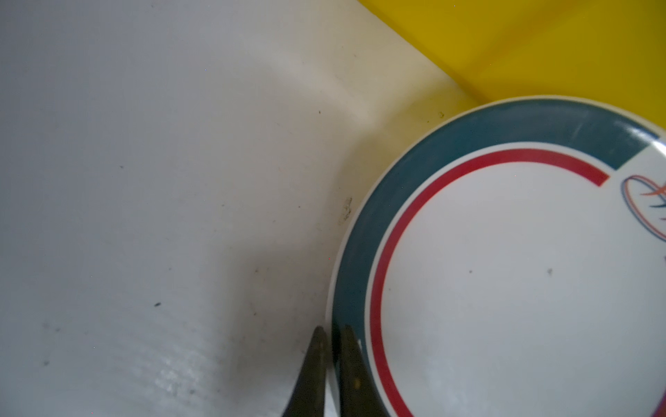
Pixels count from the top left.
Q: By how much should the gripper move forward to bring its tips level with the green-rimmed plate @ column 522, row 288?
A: ~20 mm
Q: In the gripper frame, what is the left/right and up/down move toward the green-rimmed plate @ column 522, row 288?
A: 91 mm to the right and 4 mm up
